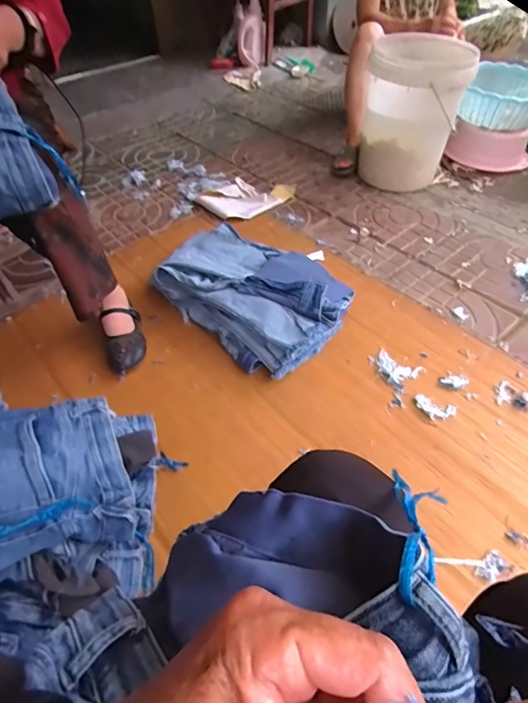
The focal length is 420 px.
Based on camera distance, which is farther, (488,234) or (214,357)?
(488,234)

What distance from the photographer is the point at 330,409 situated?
857mm

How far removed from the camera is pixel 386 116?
1.366 meters

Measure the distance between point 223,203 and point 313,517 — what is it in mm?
1402

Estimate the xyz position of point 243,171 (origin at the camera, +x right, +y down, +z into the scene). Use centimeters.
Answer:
(-8.5, -75.2, 176.8)

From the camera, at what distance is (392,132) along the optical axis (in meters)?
1.388

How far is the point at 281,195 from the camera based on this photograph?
5.081 ft

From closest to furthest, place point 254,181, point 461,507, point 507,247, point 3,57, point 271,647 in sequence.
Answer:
point 271,647 < point 461,507 < point 3,57 < point 507,247 < point 254,181

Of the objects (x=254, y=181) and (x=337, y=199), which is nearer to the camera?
(x=337, y=199)

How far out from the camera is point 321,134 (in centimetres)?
195.0

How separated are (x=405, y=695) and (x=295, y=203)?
1513mm

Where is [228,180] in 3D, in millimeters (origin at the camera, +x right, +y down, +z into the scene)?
(-138, -673, 1669)

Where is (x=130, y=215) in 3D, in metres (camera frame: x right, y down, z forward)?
(-0.503, -0.511, 1.599)

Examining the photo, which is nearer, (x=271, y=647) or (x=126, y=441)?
(x=271, y=647)

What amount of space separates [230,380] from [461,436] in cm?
47.8

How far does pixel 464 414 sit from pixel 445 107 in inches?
40.40

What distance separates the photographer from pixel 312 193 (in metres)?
1.571

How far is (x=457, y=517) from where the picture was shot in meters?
0.705

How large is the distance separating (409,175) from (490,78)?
74.6cm

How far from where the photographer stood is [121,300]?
1052 millimetres

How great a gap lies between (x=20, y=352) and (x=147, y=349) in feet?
1.892

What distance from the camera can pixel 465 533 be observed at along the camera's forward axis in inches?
27.17

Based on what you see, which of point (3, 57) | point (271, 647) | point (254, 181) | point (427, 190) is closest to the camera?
point (271, 647)
